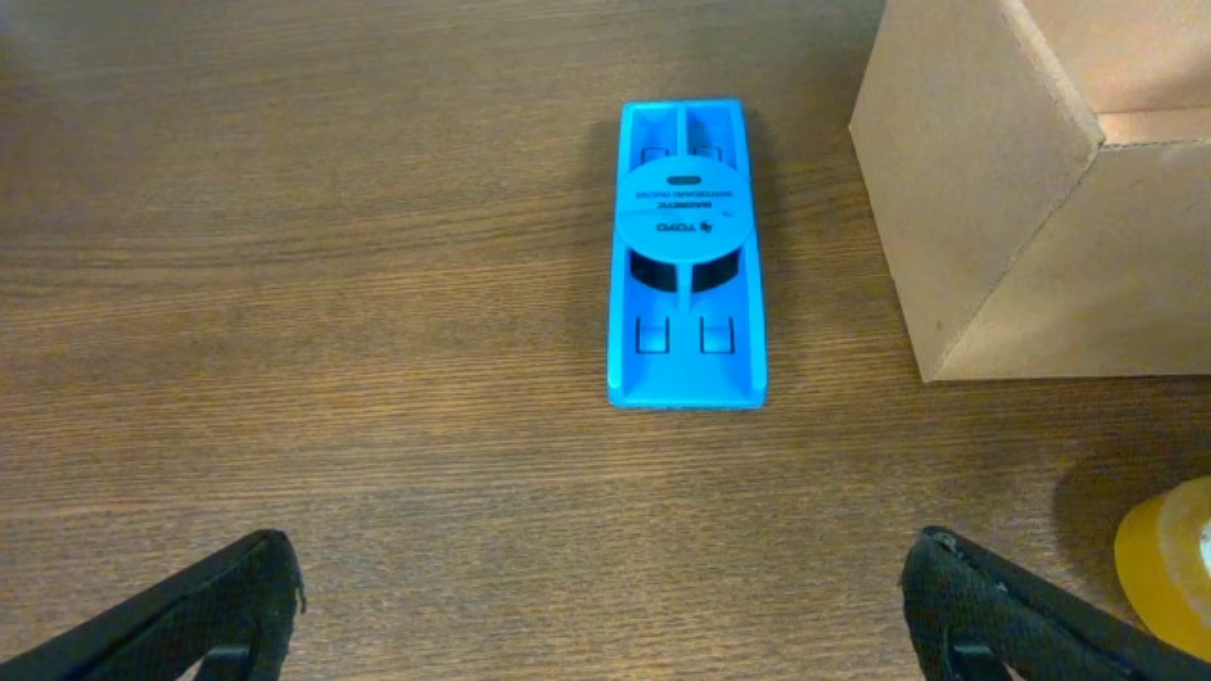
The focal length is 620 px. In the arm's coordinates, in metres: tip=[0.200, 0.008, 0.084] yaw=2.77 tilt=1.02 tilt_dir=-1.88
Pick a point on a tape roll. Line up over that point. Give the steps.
Tape roll: at (1162, 541)
Where the gripper would land: (635, 637)
Error right in the image ≈ 0.141 m
Error up in the image ≈ 0.021 m
Image right, in the arm's axes = (cos(yaw), sin(yaw)) = (cos(2.77), sin(2.77)) = (-0.932, 0.363)
Image up, in the arm's axes = (-sin(yaw), cos(yaw)) = (-0.363, -0.932)
Move = error right × image right + error up × image up = 0.141 × (-0.932, 0.363) + 0.021 × (-0.363, -0.932) = (-0.139, 0.032) m
Goal = tip + move = (0.200, 0.008) + (-0.139, 0.032) = (0.061, 0.040) m
Length of the move = √((-0.139)² + 0.032²) = 0.143 m
Lined up before moving (within 0.02 m)? 0.143 ≥ 0.02, so no
